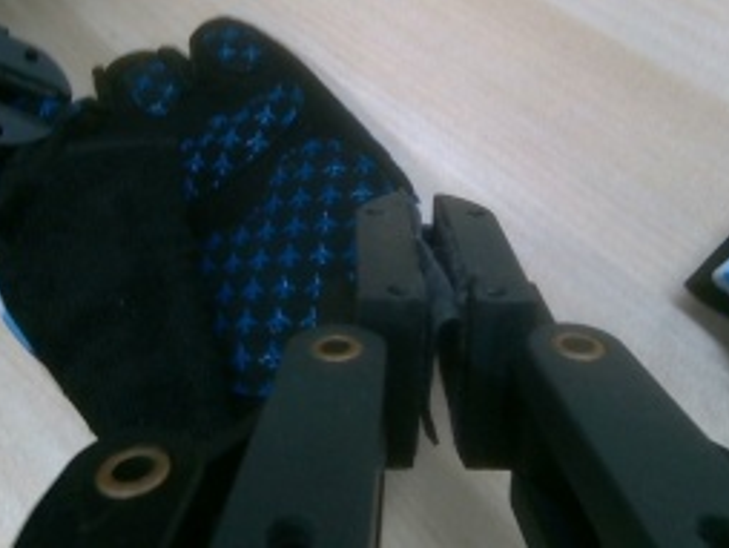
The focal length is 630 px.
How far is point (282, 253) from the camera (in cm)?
11.0
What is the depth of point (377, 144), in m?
0.134
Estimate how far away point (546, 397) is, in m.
0.062
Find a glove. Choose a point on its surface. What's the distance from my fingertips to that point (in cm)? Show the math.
Where the fingertips would meet: at (409, 251), depth ~ 11.2 cm
Glove: at (156, 228), depth ~ 11.7 cm
Ahead = object depth - fingertip depth = 11.7 - 11.2 = 0.5 cm
Right of the fingertips ~ -4.7 cm
Down from the fingertips ~ -0.4 cm
Total distance = sqrt(ahead**2 + right**2 + down**2) = sqrt(0.5**2 + (-4.7)**2 + (-0.4)**2) = 4.7 cm
